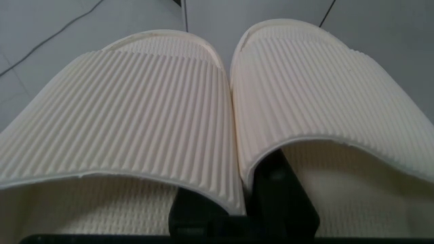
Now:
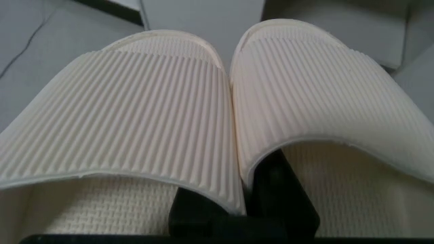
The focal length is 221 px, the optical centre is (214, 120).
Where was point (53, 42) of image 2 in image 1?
[111, 12]
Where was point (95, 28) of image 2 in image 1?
[151, 10]
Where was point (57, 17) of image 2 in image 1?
out of view
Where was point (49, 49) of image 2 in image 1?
[105, 18]
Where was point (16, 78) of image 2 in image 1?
[69, 35]
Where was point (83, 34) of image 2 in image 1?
[138, 13]
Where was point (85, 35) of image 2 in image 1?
[141, 14]
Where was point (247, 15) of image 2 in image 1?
hidden
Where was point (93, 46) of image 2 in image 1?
[143, 27]
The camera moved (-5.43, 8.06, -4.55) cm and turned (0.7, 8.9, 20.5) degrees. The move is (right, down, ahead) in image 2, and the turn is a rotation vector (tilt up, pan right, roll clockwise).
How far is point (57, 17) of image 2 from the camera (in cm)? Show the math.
Same point in image 1: out of view, so can't triangulate
Depth by eye ≈ 100.0 cm
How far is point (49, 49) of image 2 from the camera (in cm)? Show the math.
Same point in image 1: (105, 18)
Lens distortion: small
Without the rotation = (105, 18) rotated by (-0.7, -8.9, -20.5) degrees = (27, 66)
Disparity in x = 27 - 49 = -22 px
Pixels from centre = 27 - 214 = -187 px
Depth = (focal length * move right - pixels from centre * move ahead) / disparity = (221 * (-5.43) - (-187) * (-4.55)) / (-22) = (-1200.03 - 850.85) / (-22) = -2050.88 / (-22) = 93.2 cm
